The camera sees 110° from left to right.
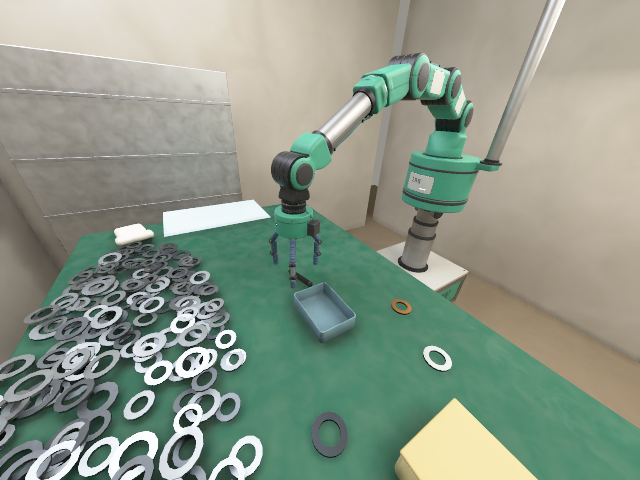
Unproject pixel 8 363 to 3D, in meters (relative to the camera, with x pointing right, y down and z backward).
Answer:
(-0.577, 0.229, -0.417)

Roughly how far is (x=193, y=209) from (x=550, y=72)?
220.3cm

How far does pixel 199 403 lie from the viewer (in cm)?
38.4

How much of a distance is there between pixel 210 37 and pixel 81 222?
1.243m

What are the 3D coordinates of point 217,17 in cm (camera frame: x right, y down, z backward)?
(-59.1, -128.3, -129.7)

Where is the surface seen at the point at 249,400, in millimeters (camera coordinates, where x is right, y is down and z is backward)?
(-124, 283, -397)

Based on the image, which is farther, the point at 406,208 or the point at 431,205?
the point at 406,208

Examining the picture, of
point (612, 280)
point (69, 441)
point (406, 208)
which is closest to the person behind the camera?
point (69, 441)

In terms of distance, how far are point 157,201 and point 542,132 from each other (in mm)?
2385

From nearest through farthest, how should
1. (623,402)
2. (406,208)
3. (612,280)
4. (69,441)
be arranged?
(69,441) < (623,402) < (612,280) < (406,208)

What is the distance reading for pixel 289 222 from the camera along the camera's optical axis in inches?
21.52

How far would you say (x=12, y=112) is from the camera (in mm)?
871

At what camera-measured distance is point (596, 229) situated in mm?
1341

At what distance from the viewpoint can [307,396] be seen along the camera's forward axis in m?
0.407

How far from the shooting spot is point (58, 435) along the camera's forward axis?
0.336 meters

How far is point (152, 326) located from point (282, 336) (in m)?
0.303

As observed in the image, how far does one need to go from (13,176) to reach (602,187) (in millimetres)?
3200

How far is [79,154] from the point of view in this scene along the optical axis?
3.324 ft

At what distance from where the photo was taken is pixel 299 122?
1807 millimetres

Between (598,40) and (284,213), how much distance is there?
1.952 meters

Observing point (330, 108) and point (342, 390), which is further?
point (330, 108)

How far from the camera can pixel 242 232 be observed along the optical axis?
937 millimetres

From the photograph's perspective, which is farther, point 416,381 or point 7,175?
point 7,175
